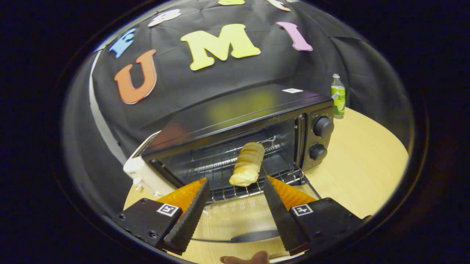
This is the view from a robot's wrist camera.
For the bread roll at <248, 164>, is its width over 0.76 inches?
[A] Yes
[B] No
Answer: A
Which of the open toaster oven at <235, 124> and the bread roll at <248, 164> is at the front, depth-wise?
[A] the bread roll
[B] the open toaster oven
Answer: B
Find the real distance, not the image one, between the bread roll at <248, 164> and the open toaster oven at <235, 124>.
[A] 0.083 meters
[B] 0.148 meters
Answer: A
